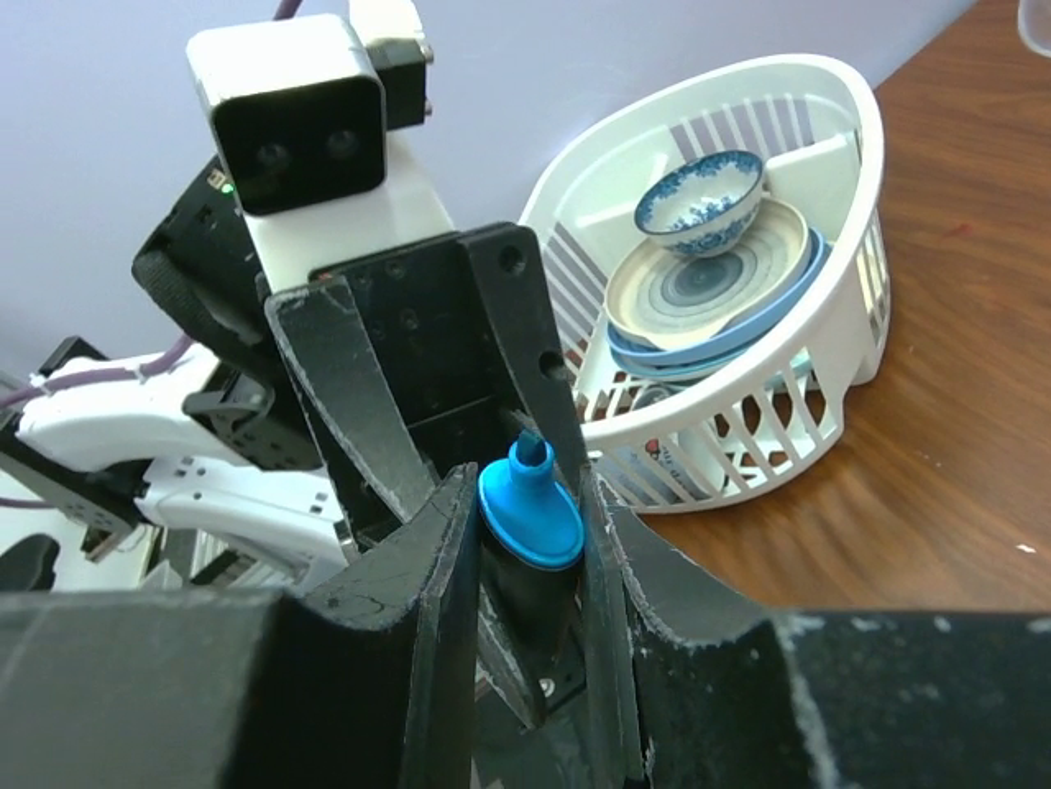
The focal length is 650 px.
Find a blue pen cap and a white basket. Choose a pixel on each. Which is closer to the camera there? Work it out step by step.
Blue pen cap: at (531, 513), depth ≈ 12.8 cm
White basket: at (772, 114), depth ≈ 57.8 cm
Compare the depths: 12.8 < 57.8
Closer to the camera: blue pen cap
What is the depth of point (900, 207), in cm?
58.1
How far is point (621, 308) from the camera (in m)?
0.605
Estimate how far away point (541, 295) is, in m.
0.186
